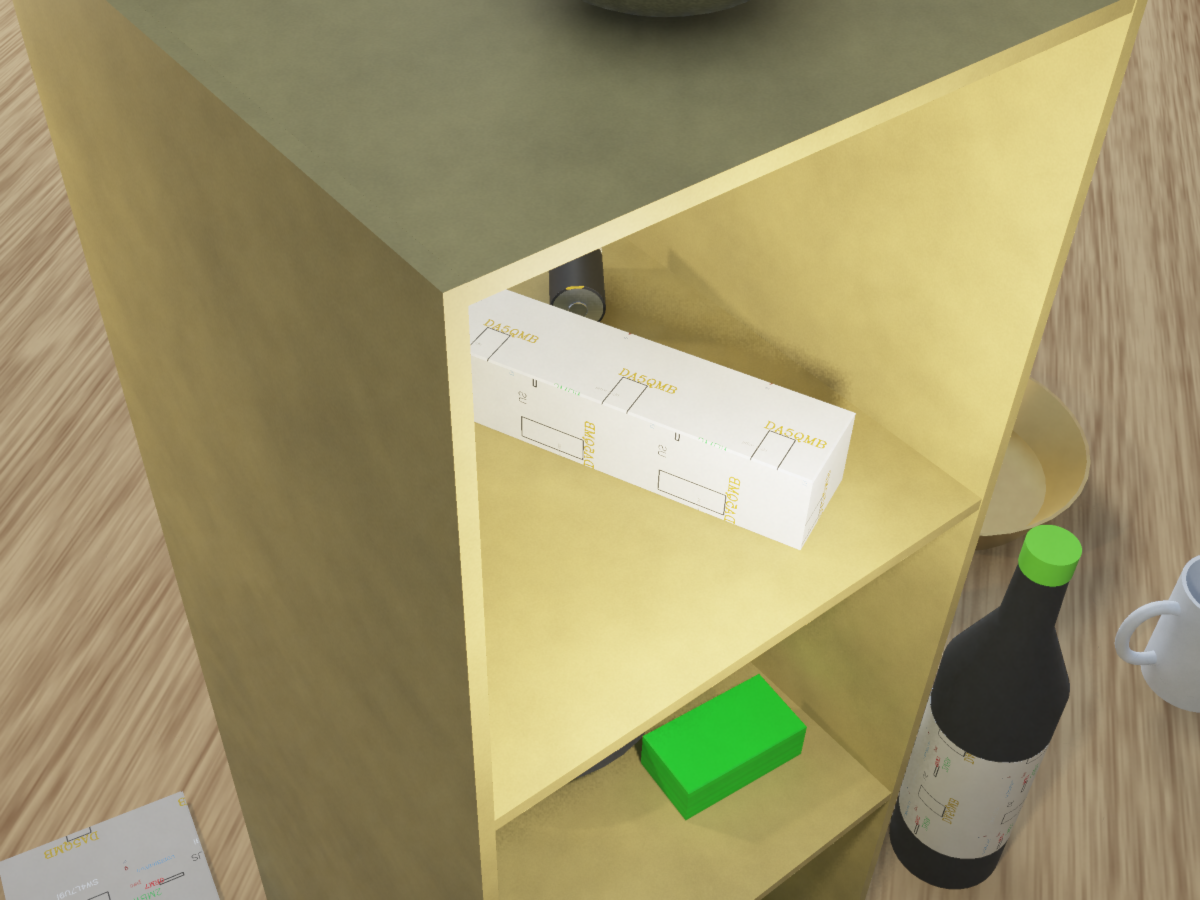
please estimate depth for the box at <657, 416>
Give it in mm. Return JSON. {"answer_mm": 542}
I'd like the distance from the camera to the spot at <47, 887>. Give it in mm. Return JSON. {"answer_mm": 894}
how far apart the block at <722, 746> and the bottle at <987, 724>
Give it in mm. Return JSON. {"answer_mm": 190}
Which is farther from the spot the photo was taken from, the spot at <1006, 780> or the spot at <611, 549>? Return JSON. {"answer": "spot at <1006, 780>"}
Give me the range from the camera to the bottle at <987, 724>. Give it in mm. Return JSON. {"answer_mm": 803}
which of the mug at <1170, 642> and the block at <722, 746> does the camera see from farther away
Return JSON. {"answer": "mug"}
